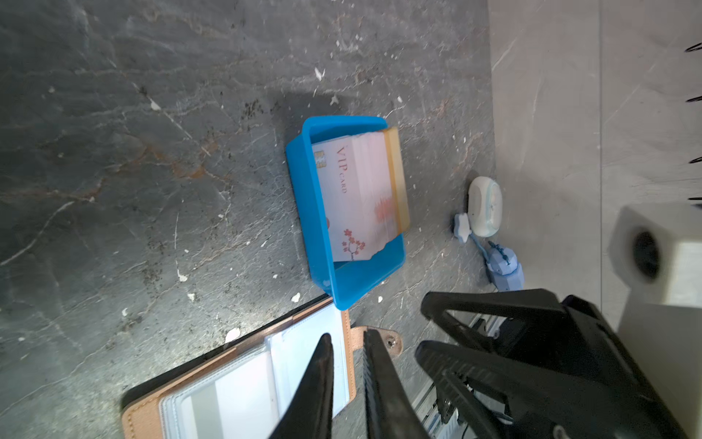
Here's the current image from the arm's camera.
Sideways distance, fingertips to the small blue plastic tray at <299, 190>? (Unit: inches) 1.5 in to the left
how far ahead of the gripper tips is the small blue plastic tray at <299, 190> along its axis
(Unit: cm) about 10.6 cm
